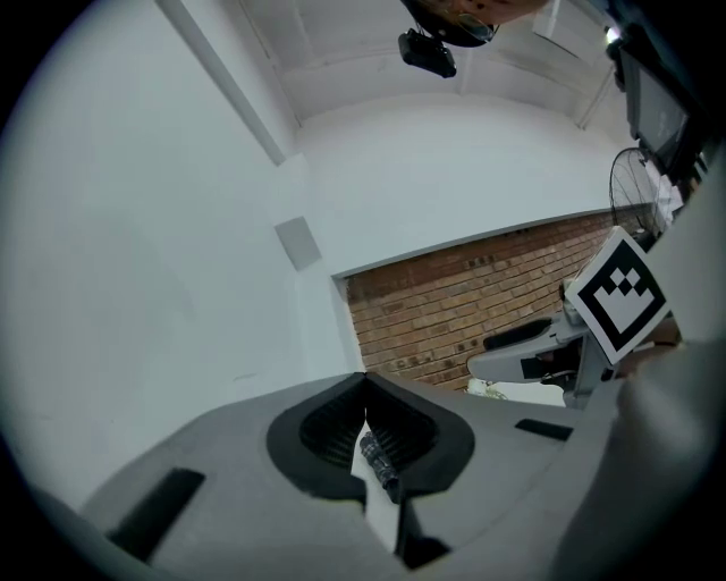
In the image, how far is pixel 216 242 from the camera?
1.224 ft

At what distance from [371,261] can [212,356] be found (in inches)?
27.45

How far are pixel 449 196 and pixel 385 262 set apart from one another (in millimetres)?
524

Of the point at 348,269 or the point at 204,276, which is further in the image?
the point at 348,269

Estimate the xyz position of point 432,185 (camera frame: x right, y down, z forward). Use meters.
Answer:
(0.393, -0.580, 0.844)

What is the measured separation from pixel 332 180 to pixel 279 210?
1.438 feet

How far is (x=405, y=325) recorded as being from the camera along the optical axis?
87.0 cm

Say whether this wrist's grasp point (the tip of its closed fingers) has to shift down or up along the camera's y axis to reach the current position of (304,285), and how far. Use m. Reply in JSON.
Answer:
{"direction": "up", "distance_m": 0.066}

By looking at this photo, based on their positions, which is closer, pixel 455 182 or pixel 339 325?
pixel 339 325

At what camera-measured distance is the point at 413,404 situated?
0.066 metres

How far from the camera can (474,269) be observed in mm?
862

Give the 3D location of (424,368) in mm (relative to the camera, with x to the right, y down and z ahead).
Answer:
(316, 413, 803)

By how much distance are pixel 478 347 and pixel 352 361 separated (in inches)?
25.78

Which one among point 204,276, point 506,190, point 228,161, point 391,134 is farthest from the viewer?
point 391,134

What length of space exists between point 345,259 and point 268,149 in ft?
2.505

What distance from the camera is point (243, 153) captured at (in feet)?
1.733

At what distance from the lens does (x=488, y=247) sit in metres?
0.871

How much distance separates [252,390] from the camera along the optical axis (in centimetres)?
35.6

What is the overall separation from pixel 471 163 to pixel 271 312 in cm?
136.7

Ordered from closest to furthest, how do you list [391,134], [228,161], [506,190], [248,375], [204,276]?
[204,276]
[248,375]
[228,161]
[506,190]
[391,134]

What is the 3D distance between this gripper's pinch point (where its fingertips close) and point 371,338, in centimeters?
80.6

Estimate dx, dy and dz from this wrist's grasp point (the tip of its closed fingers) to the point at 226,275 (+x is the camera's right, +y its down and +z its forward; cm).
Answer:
(-38.0, -8.8, 28.3)

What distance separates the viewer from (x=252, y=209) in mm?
564

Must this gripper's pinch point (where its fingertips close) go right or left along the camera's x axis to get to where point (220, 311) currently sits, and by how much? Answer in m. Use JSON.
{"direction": "left", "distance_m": 0.358}

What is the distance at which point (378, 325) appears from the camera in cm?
89.4

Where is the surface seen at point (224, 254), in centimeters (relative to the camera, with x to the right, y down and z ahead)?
(-38.9, -9.3, 39.6)

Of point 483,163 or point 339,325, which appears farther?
point 483,163
